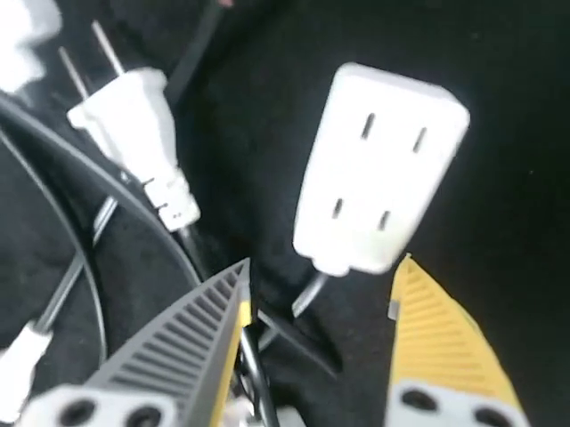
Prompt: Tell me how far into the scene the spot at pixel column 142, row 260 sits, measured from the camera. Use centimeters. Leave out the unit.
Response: 13

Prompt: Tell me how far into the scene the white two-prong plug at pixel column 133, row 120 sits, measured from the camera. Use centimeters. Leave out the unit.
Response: 10

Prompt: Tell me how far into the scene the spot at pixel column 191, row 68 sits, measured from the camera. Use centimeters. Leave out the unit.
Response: 11

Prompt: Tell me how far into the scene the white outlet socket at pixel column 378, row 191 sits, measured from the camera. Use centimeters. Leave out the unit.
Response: 11

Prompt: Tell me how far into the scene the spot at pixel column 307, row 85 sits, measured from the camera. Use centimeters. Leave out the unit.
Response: 11

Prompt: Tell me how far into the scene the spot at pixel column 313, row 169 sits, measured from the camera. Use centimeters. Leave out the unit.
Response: 11

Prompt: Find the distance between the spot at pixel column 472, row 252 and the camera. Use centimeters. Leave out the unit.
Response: 13

